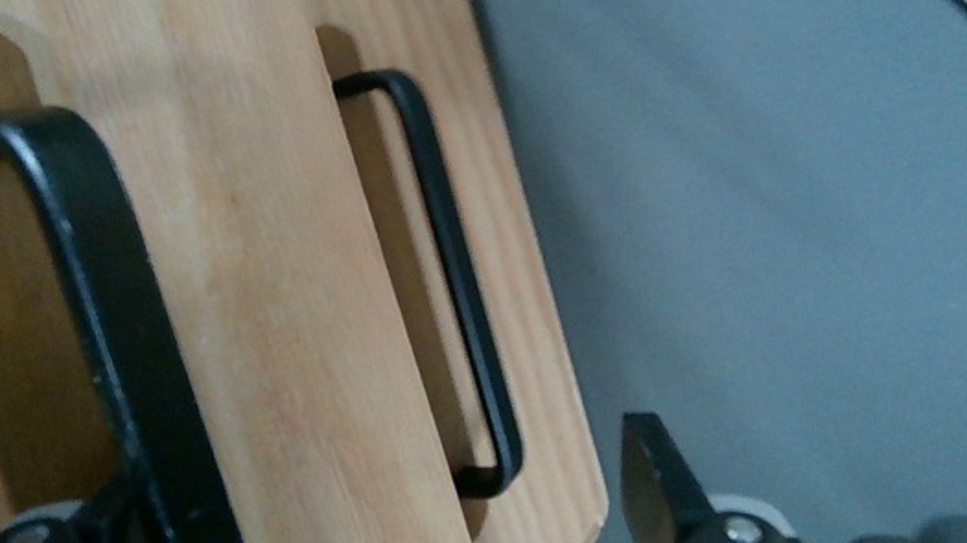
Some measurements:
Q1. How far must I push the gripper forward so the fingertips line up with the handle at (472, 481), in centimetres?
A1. approx. 10.8 cm

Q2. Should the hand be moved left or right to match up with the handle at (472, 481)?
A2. right

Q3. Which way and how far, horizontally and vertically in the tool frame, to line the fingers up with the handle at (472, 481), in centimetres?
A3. right: 1.8 cm and down: 7.6 cm

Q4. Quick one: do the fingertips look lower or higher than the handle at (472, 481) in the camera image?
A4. higher

